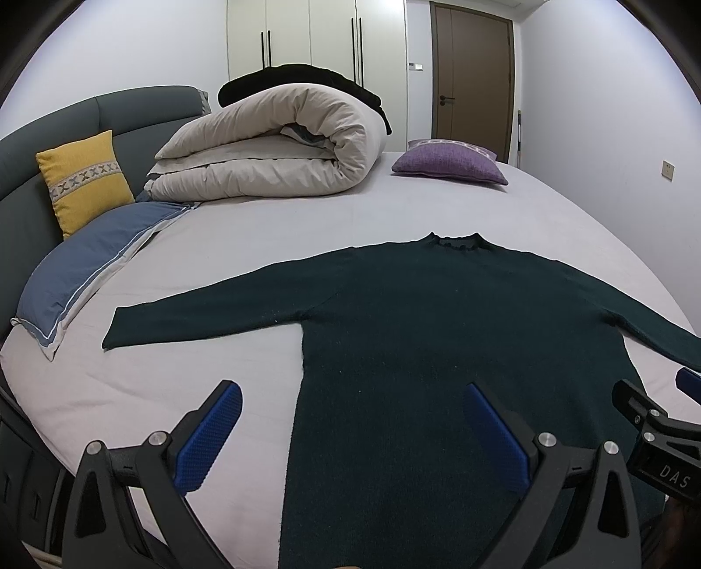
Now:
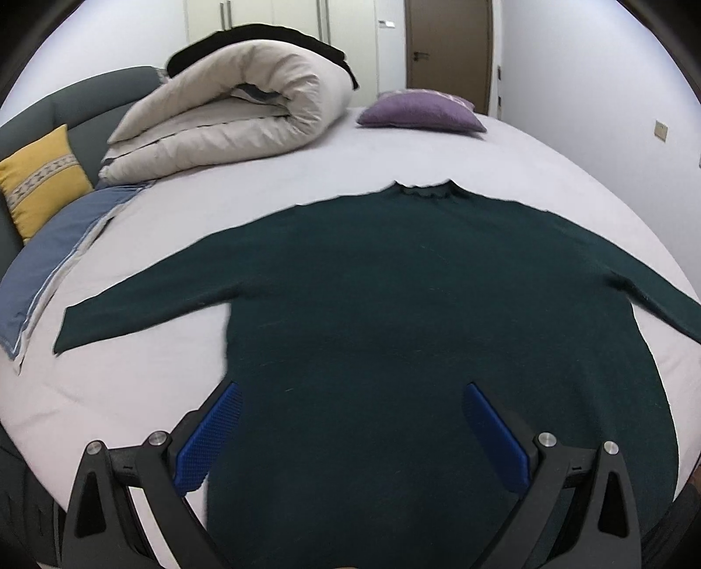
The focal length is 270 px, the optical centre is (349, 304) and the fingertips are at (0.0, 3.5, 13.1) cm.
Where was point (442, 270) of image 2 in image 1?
[472, 308]
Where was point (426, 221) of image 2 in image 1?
[458, 269]
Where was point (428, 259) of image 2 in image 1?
[462, 300]
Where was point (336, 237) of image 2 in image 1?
[390, 278]
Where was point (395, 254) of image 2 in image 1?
[436, 294]
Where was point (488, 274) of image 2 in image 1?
[506, 313]
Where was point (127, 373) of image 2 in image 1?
[198, 374]
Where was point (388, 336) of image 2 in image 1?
[433, 356]
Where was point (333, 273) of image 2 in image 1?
[390, 306]
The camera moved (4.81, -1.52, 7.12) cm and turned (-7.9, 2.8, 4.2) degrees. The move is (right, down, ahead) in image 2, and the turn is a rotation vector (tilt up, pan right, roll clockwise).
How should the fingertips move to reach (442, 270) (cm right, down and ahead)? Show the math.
Match in image 1: (472, 308)
Lens distortion: too large to triangulate
Depth ≈ 25.0 cm
Right of the camera ≈ 9.0 cm
Down from the camera ≈ -3.3 cm
From the fingertips = (right, down, depth) - fingertips = (9.0, -3.3, 25.0) - (0.0, 3.5, 13.1) = (9.0, -6.8, 11.9) cm
Is that point where the fingertips would close? no
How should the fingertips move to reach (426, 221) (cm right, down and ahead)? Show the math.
Match in image 1: (458, 269)
Lens distortion: too large to triangulate
Depth ≈ 31.0 cm
Right of the camera ≈ 9.3 cm
Down from the camera ≈ -10.2 cm
From the fingertips = (right, down, depth) - fingertips = (9.3, -10.2, 31.0) - (0.0, 3.5, 13.1) = (9.3, -13.7, 17.9) cm
Is that point where the fingertips would close? no
